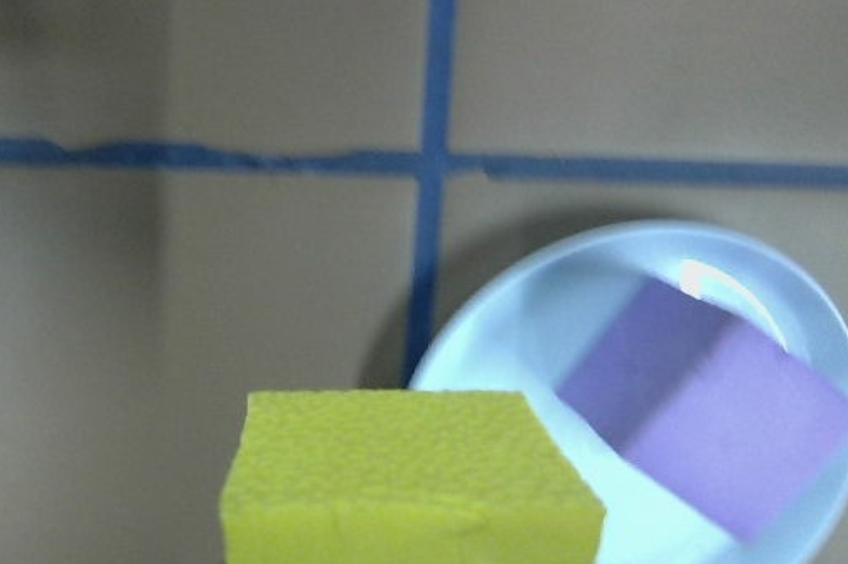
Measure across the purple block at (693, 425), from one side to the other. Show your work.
Actual size ≈ 6.0 cm
Opposite edges: (653, 475), (766, 335)
Size in the image = √((766 − 653)² + (475 − 335)²) = 180 px
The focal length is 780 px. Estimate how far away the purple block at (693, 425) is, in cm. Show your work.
Depth = focal length × actual size ÷ size in the image = 780 × 6.0 ÷ 180 = 26.0 cm
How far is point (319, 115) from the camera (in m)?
0.278
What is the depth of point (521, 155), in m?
0.288
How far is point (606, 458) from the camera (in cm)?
31.4
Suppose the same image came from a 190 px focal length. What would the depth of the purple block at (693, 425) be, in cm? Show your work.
Depth = focal length × actual size ÷ size in the image = 190 × 6.0 ÷ 180 = 6.3 cm
